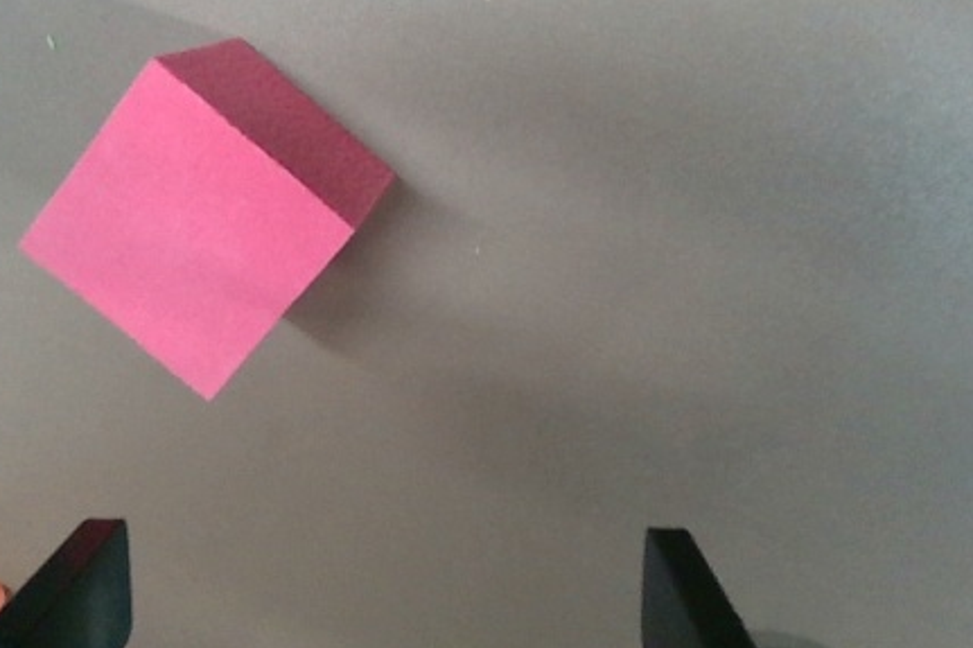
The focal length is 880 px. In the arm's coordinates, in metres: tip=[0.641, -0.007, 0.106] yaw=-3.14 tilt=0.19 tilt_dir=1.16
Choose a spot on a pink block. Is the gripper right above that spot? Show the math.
Pink block: pixel (217, 188)
Spot straight below the gripper: (436, 350)
Gap right in the image ≈ -0.044 m
Gap up in the image ≈ 0.063 m
Image right, in the arm's axes = (cos(yaw), sin(yaw)) = (cos(-3.14), sin(-3.14)) = (-1.000, -0.002)
Image up, in the arm's axes = (-sin(yaw), cos(yaw)) = (0.002, -1.000)
Move = gap right × image right + gap up × image up = -0.044 × (-1.000, -0.002) + 0.063 × (0.002, -1.000) = (0.044, -0.063) m
New position = tip + move = (0.641, -0.007) + (0.044, -0.063) = (0.685, -0.070) m
Distance to move = √(0.044² + (-0.063)²) = 0.077 m
Lined up (within 0.02 m)? 0.077 ≥ 0.02, so no
